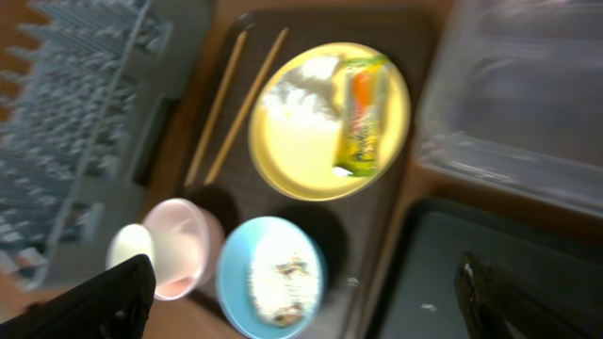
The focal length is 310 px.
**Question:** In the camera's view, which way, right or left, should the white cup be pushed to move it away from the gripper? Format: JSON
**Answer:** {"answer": "left"}

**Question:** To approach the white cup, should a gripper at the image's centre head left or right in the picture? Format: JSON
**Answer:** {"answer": "left"}

